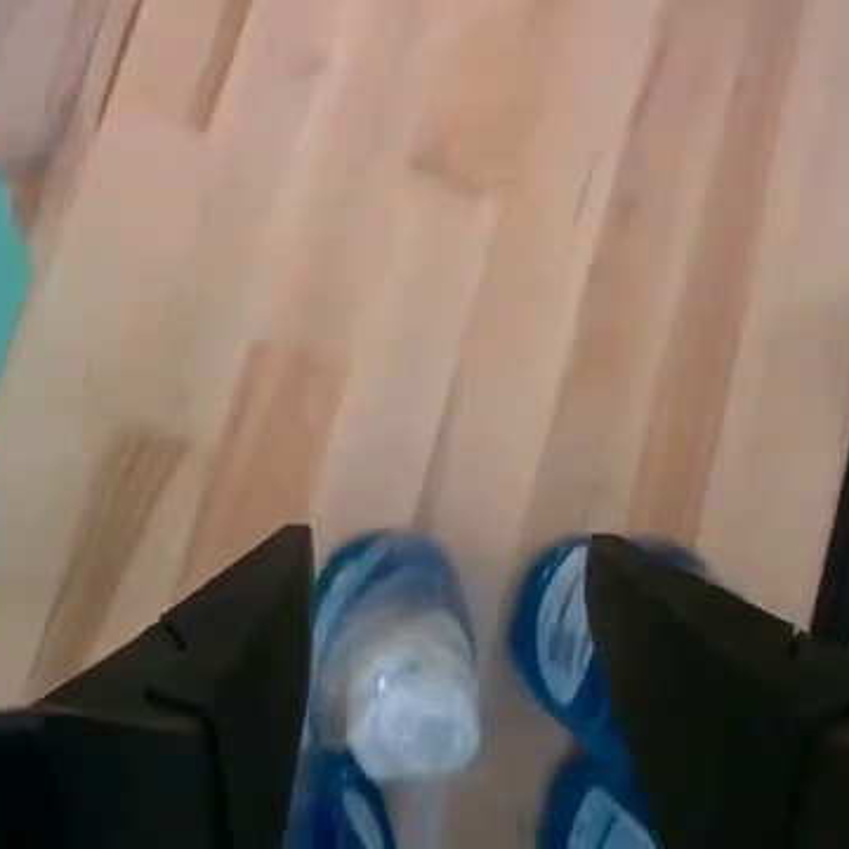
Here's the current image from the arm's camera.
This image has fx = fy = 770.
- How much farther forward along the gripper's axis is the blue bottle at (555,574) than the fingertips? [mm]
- 175 mm
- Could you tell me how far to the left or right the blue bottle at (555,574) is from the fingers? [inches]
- right 2.2 in
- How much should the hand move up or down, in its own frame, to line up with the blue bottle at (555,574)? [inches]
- down 4.2 in
